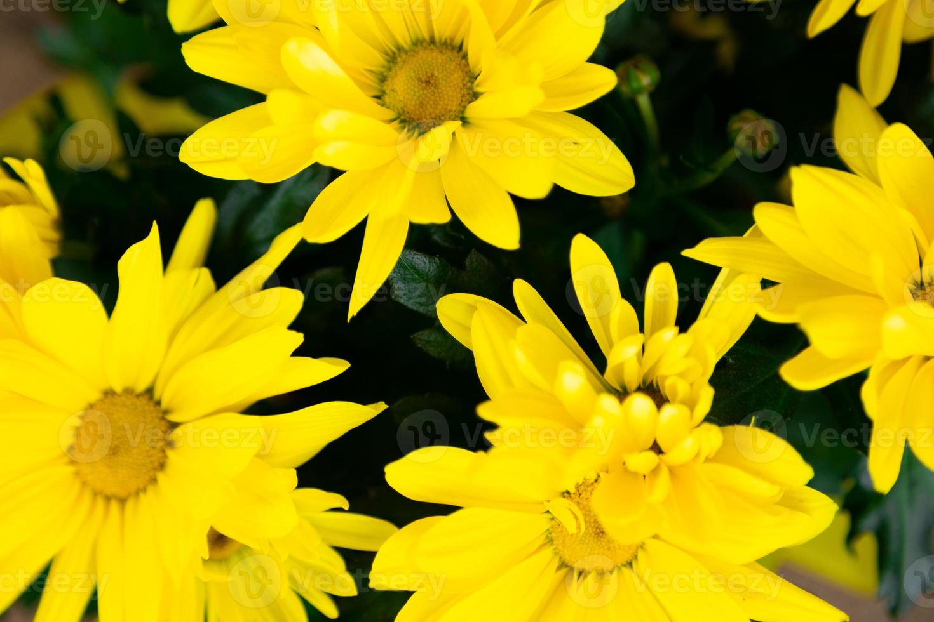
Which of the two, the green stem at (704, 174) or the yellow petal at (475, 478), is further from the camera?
green stem
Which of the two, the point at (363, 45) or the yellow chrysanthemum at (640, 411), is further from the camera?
point at (363, 45)
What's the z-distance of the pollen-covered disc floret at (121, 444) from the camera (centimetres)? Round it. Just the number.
18
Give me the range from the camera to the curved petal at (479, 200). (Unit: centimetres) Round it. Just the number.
16
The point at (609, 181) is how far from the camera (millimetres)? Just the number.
165
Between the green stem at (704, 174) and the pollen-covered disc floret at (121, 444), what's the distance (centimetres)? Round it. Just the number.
10
